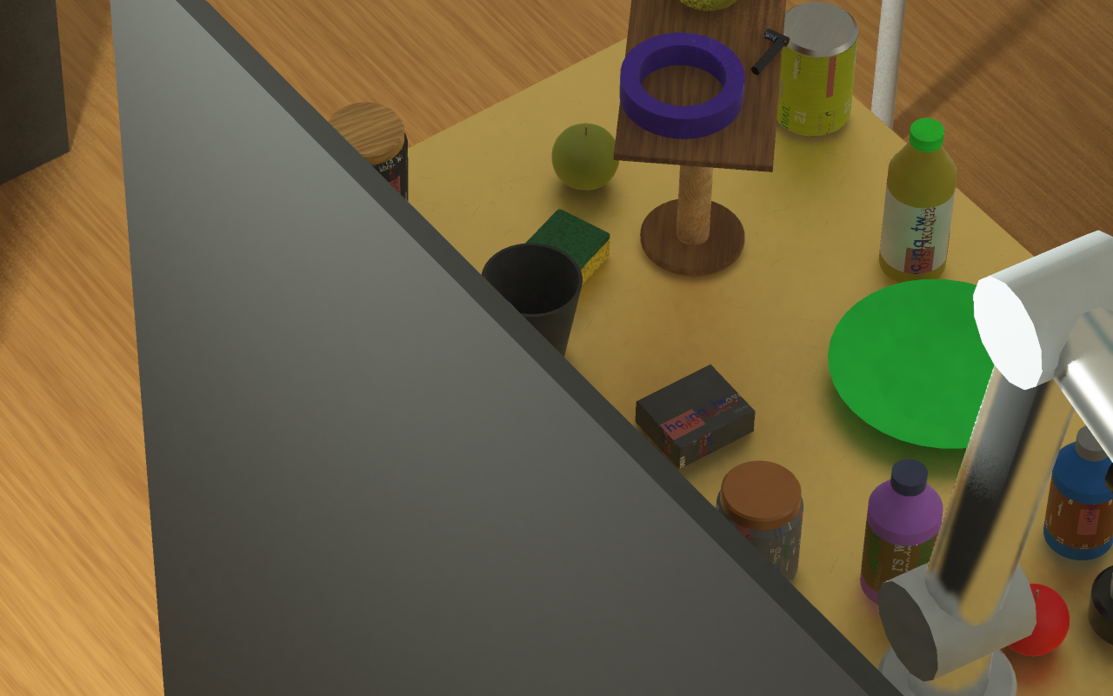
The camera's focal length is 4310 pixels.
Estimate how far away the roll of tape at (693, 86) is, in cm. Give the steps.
Physical span ~ 10.6 cm
Opposite edges: (620, 86), (743, 86)
Span in the image = 743 - 620 = 123 px
Distance from the camera = focal length * physical span / span in the image = 4310 * 10.6 / 123 = 371.4 cm
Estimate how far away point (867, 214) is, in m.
3.96
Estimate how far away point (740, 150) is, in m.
3.69
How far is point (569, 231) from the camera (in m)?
3.90
